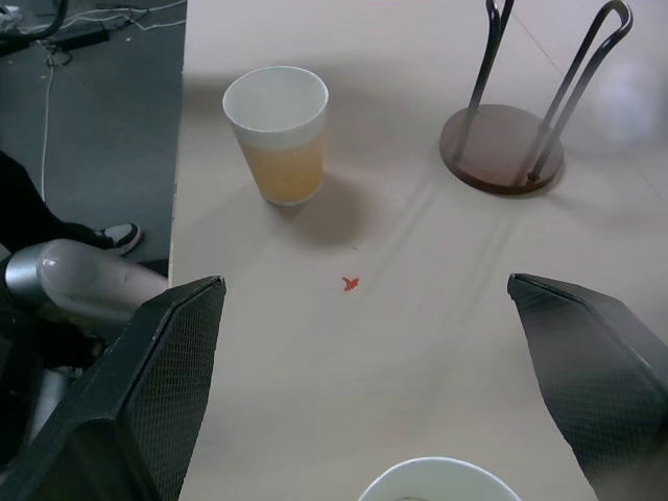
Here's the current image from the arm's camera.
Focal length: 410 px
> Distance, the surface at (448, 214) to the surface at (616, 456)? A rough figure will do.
~27 cm
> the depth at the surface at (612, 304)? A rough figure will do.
~8 cm
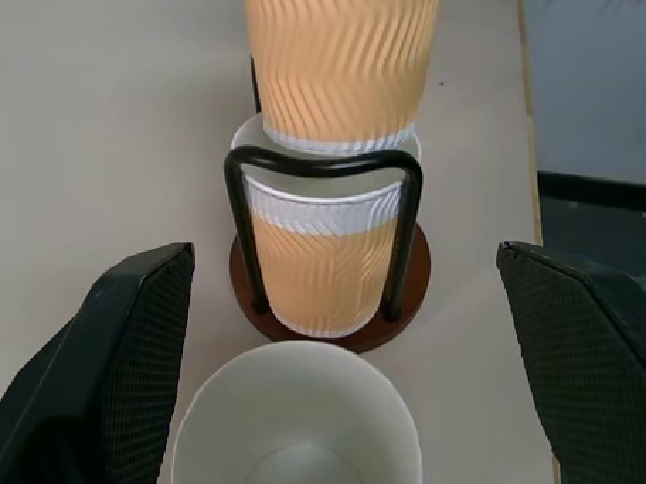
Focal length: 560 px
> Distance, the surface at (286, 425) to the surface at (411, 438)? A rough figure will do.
~7 cm
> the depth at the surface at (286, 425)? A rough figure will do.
~23 cm
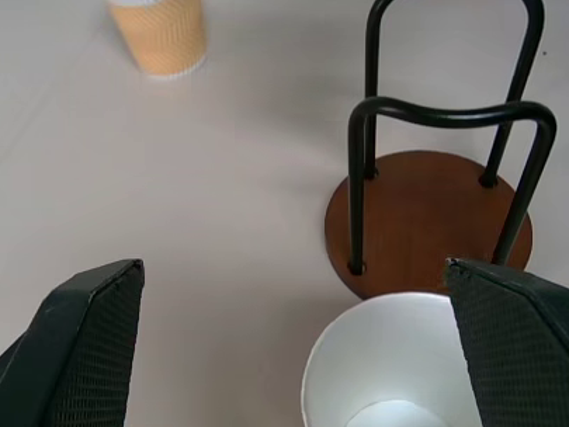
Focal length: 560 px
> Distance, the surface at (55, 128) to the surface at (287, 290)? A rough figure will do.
~21 cm
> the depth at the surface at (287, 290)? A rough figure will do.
~29 cm
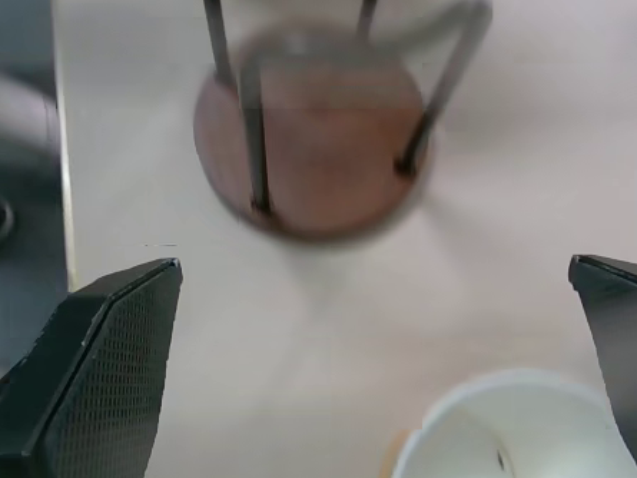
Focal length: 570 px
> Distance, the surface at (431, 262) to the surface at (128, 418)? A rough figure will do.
~19 cm
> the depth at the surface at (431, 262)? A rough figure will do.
~25 cm
